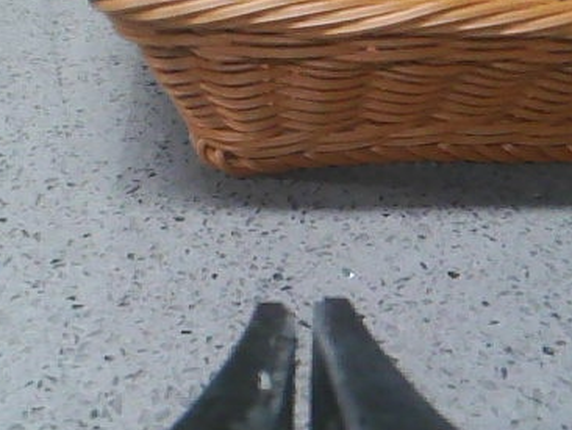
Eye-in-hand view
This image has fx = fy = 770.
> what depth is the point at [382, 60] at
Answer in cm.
18.0
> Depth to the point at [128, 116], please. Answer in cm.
24.8
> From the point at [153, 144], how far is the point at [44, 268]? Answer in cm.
5.9
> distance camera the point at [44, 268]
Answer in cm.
19.3
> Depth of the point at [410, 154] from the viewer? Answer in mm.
225
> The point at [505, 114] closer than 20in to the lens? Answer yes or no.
Yes.
